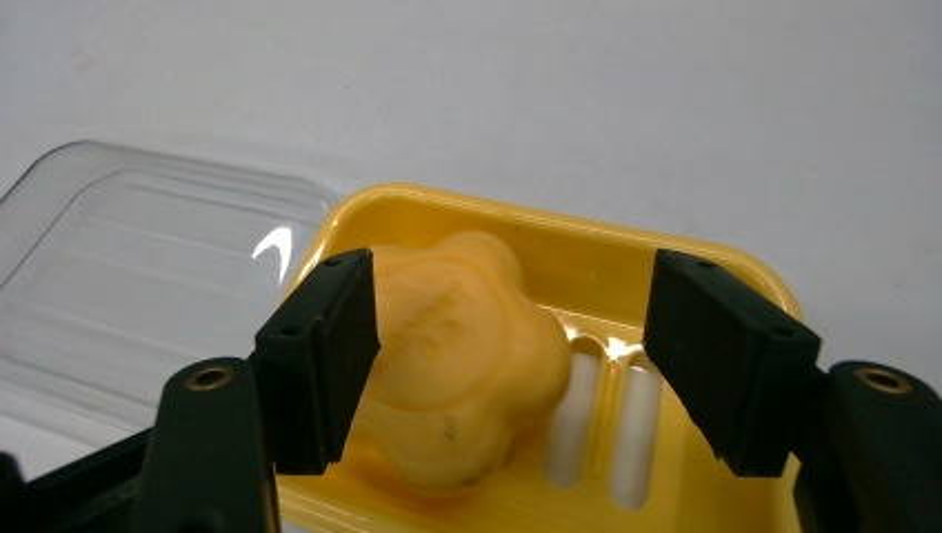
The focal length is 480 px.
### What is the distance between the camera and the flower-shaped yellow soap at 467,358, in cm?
10.6

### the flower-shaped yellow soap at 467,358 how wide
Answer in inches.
1.7

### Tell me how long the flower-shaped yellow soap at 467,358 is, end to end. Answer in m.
0.061

